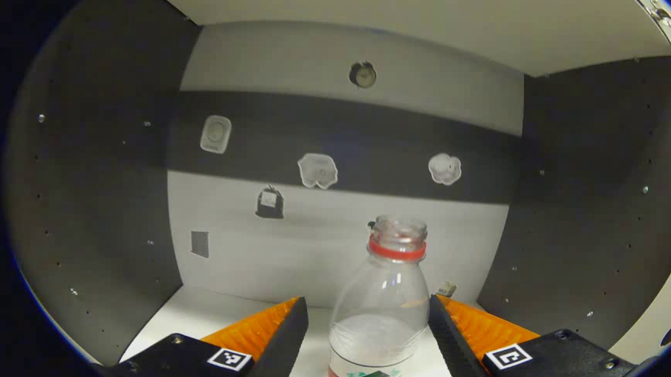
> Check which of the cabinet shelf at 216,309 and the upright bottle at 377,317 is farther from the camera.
That would be the cabinet shelf.
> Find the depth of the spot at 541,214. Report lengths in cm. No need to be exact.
Maybe 23 centimetres.
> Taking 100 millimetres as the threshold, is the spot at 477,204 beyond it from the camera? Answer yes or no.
Yes
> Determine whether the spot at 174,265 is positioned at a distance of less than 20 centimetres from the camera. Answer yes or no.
No
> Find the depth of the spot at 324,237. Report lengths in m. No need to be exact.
Depth: 0.30 metres.
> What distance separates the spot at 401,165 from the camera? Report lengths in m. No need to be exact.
About 0.28 metres.
